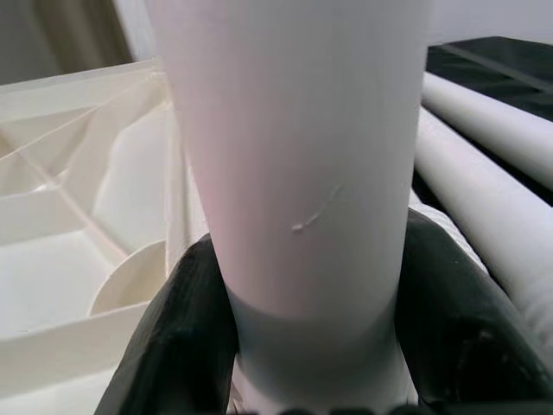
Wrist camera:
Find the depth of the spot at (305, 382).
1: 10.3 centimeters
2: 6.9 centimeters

2: 6.9 centimeters

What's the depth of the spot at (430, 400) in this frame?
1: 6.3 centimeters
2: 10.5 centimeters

1: 6.3 centimeters

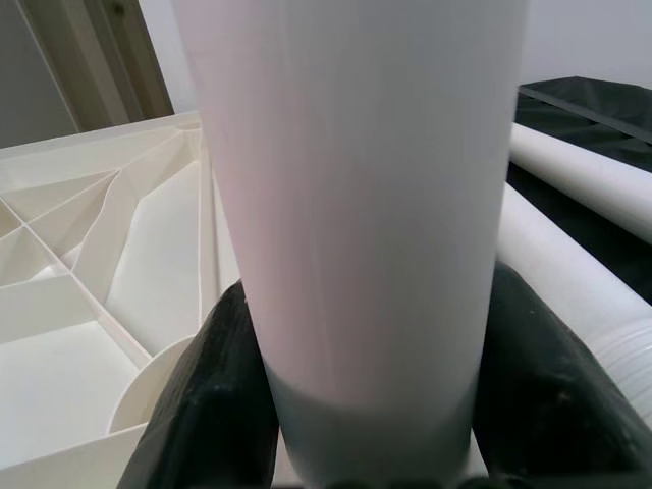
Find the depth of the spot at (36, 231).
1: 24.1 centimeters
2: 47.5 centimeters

1: 24.1 centimeters

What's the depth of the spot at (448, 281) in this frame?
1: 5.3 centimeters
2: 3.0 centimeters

1: 5.3 centimeters

